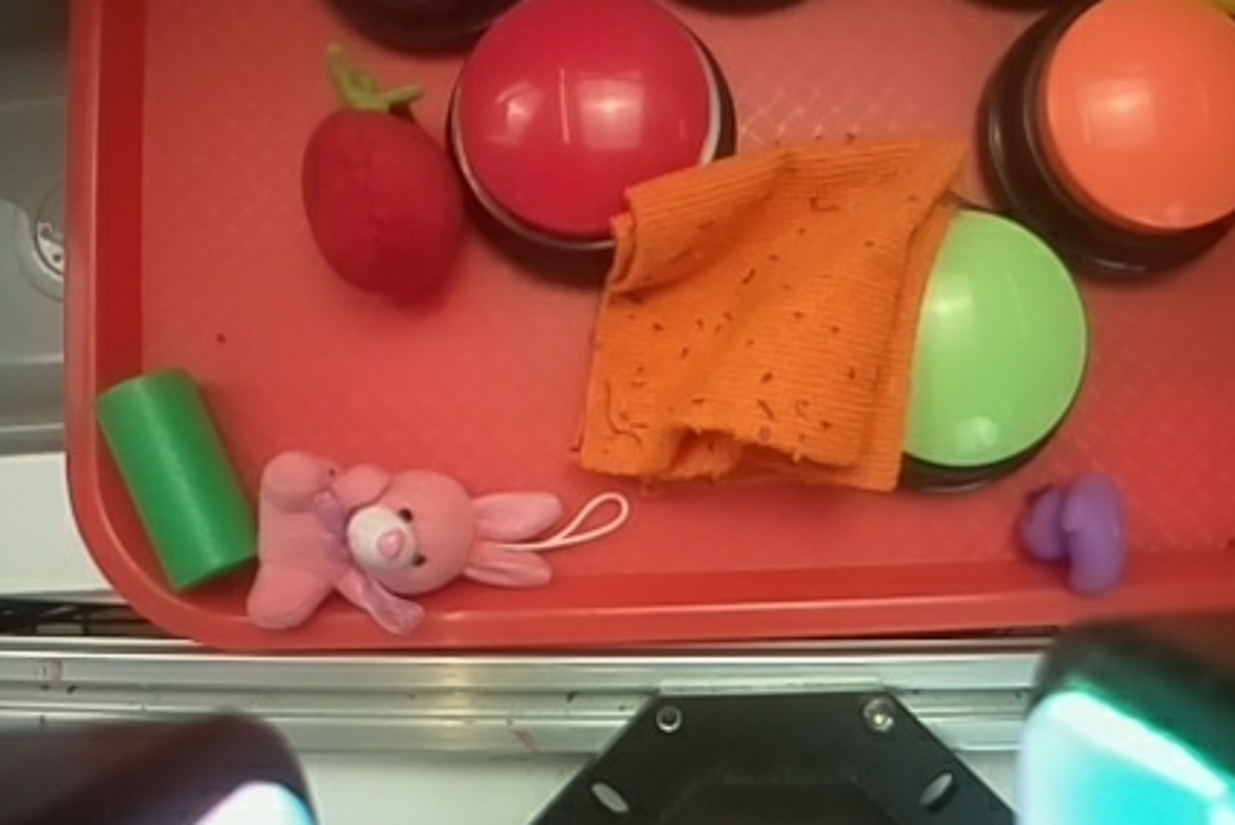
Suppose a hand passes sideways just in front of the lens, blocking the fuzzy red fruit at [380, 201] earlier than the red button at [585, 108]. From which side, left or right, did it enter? Left.
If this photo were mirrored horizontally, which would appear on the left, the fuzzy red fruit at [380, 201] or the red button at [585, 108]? The red button.
